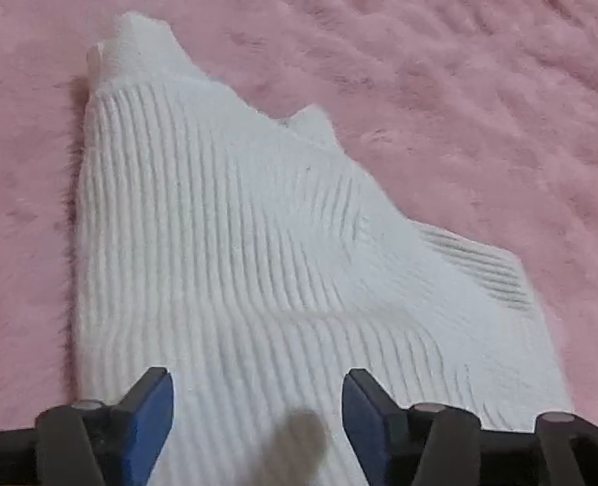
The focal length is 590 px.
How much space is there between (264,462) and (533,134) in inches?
14.93

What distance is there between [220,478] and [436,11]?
54.3 cm

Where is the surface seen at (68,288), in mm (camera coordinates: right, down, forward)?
(-80, 16, 194)

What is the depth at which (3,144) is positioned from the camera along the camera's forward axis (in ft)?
0.735

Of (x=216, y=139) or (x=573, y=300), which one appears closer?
(x=216, y=139)

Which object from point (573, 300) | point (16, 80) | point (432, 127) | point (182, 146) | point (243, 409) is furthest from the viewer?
point (432, 127)

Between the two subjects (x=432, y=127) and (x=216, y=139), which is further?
(x=432, y=127)

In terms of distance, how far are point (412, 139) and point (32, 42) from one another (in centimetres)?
22.9

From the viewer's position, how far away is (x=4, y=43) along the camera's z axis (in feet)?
0.889

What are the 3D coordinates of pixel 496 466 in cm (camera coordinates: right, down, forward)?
(3.3, 3.7, 9.0)

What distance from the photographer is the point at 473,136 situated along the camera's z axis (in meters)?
0.389

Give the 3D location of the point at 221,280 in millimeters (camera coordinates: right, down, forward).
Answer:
(-24, 12, 185)

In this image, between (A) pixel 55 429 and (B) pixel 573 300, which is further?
(B) pixel 573 300

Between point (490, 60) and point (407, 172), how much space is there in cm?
25.8

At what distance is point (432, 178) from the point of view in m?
0.336

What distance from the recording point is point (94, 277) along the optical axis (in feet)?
0.616

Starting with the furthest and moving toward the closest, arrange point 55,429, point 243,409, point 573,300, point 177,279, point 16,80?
point 573,300
point 16,80
point 177,279
point 243,409
point 55,429

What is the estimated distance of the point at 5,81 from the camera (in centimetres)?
25.2

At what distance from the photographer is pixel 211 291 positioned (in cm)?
18.2

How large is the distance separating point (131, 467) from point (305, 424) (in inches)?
2.53

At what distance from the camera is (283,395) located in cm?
15.7

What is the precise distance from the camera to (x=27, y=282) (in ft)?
0.617

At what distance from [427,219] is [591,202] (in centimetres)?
17.4
